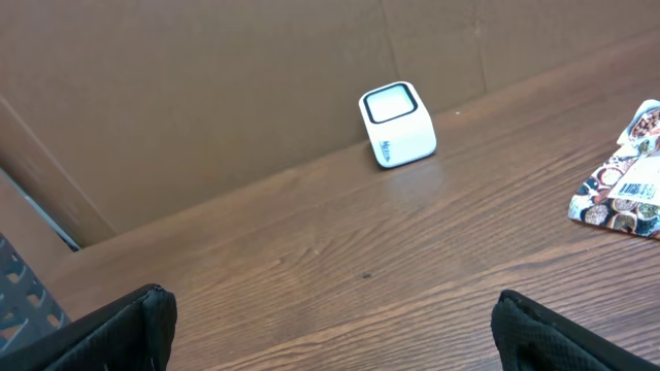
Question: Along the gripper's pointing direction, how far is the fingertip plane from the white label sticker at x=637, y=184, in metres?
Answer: approximately 0.178 metres

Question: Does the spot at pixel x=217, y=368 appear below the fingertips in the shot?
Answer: yes

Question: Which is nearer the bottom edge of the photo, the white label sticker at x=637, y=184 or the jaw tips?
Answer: the jaw tips

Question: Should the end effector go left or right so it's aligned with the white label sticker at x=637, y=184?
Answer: right

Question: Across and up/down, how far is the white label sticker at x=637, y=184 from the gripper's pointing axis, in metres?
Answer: right 0.255 metres and down 0.048 metres

